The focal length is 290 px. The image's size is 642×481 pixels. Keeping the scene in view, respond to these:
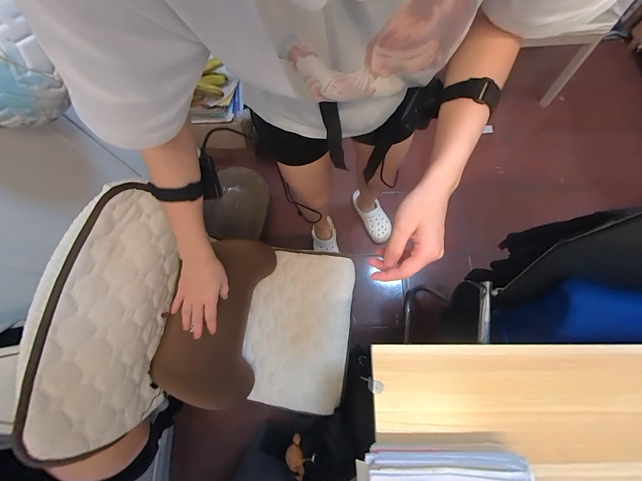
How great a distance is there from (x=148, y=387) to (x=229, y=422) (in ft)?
2.248

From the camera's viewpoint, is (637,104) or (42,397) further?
(637,104)

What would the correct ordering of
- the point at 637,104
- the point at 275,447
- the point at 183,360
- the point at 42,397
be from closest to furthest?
the point at 42,397, the point at 183,360, the point at 275,447, the point at 637,104

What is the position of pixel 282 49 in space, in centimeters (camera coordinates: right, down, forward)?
(-3.5, -17.3, 26.3)

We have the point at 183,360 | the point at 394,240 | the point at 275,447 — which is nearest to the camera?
the point at 394,240

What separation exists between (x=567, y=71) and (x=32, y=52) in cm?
185.2

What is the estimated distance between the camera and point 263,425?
1.057 metres

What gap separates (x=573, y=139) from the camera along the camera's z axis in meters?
1.668

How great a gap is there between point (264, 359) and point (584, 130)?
209.0 centimetres

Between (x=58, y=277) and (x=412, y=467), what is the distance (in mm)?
579

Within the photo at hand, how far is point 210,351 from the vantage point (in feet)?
2.109

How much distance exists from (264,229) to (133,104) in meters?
1.070

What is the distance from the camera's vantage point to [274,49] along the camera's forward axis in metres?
0.265

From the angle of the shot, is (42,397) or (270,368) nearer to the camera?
(42,397)

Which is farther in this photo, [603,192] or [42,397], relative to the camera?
[603,192]

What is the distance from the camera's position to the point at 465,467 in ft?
1.326

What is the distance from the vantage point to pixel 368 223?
1.304 m

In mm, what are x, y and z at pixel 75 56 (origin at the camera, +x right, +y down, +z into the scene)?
(-171, -128, 202)

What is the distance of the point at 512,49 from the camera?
321 millimetres

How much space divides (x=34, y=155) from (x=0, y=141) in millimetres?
99

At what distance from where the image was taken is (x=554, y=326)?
22.09 inches

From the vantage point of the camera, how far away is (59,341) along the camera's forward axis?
416 millimetres

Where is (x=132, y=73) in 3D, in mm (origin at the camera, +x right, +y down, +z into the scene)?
(-139, -123, 213)
